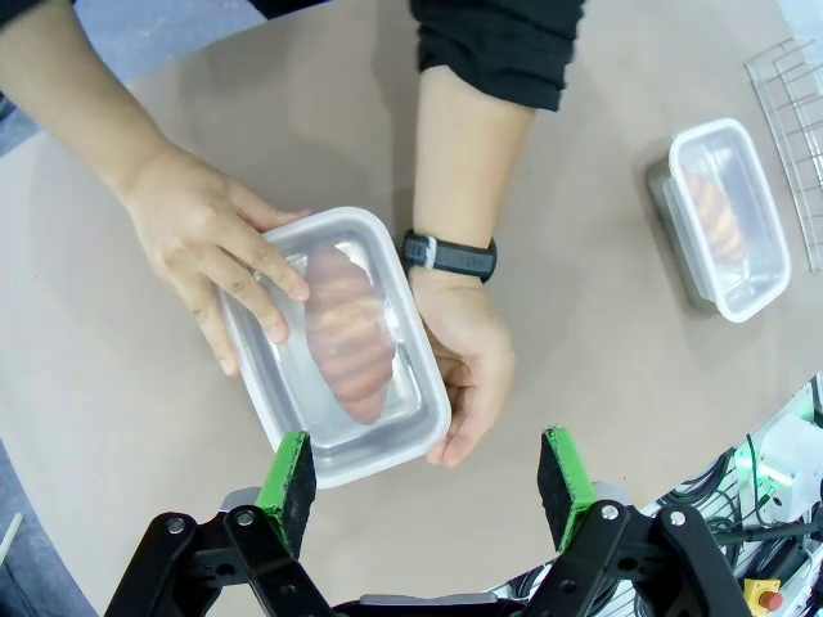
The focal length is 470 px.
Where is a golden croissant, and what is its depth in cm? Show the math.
Position in the image: (349, 338)
Endpoints: (324, 247), (371, 422)
Size in pixels = sqrt((371 - 324)**2 + (422 - 247)**2) = 181 px
Real size ~ 14.6 cm
Distance from the camera = focal length * real size / size in pixels = 470 * 14.6 / 181 = 37.9 cm
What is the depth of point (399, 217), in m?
0.384
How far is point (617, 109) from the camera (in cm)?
40.7
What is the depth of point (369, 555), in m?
0.392
